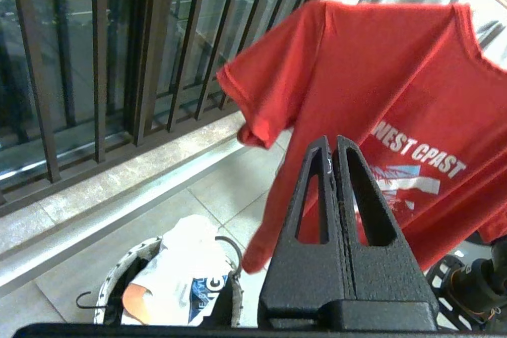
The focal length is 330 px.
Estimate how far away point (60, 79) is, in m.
0.767
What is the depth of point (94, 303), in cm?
105.3
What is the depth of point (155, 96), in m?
1.012
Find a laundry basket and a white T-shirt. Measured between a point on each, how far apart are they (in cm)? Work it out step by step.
Laundry basket: at (125, 269), depth ~ 89.2 cm
White T-shirt: at (190, 272), depth ~ 88.8 cm
Offset in the image plane ~ 18.2 cm
Depth offset = 89.2 - 88.8 = 0.4 cm
Total distance = sqrt(offset in the image plane**2 + depth offset**2) = sqrt(18.2**2 + 0.4**2) = 18.2 cm
